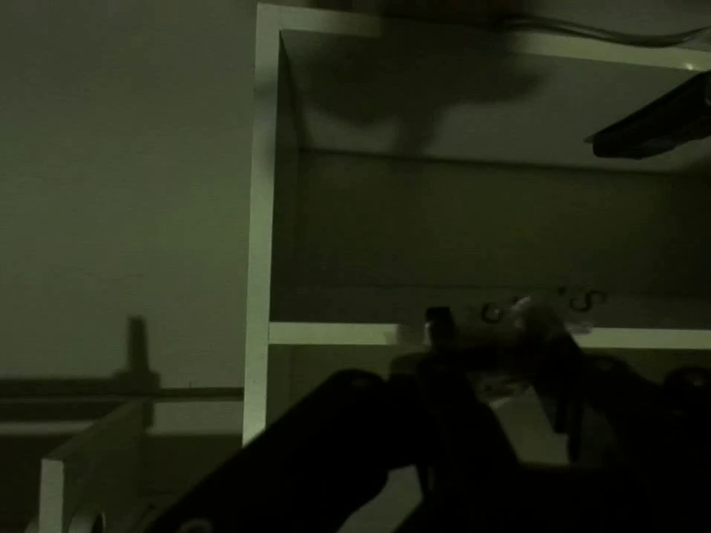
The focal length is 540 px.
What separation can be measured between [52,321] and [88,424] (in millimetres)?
133

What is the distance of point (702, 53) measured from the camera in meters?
0.336

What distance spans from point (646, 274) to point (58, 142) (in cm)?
75.7

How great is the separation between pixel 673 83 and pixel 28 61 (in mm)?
659

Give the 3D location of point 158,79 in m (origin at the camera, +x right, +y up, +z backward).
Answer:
(-0.228, 0.219, -0.654)

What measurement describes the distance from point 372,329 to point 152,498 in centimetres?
50.6

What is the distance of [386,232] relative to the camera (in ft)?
2.267

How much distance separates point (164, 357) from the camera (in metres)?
0.690

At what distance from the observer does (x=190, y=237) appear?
0.682m

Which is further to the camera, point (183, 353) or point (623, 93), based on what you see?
point (183, 353)

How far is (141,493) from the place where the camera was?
0.685 m

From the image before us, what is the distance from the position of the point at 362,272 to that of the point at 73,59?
16.23 inches

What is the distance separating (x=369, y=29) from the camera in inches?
12.45

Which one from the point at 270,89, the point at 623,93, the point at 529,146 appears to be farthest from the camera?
the point at 529,146

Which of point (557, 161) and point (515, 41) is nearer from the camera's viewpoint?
point (515, 41)

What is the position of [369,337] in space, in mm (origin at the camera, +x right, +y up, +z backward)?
(8, -42, -322)

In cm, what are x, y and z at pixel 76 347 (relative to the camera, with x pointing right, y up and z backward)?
(-33.5, -9.8, -68.3)

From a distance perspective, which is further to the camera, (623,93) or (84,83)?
(84,83)

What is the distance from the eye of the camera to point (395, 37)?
320 millimetres

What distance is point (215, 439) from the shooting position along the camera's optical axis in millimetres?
693

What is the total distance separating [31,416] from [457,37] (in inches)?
25.94

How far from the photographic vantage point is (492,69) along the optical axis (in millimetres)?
363

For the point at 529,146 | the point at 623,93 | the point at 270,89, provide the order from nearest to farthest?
the point at 270,89 < the point at 623,93 < the point at 529,146
